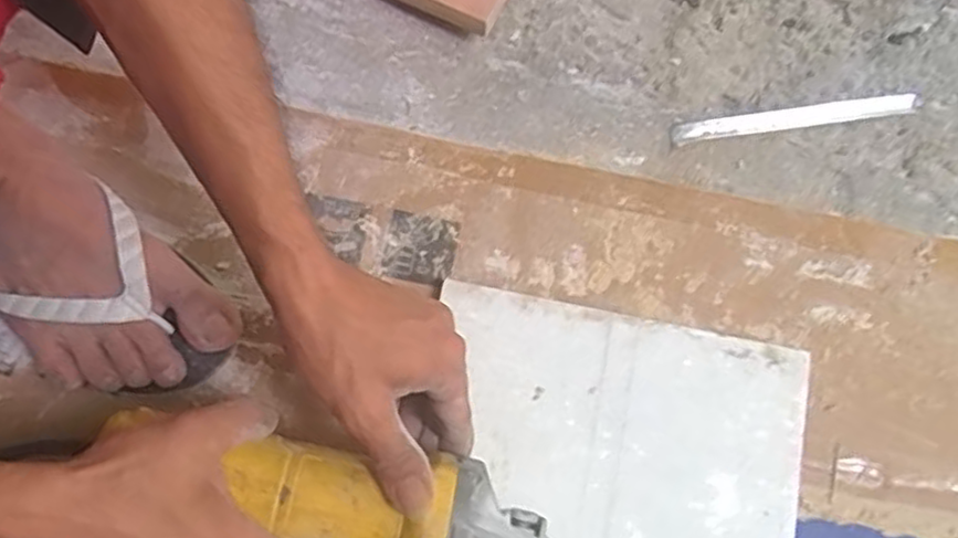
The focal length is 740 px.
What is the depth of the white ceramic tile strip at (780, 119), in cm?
53.4
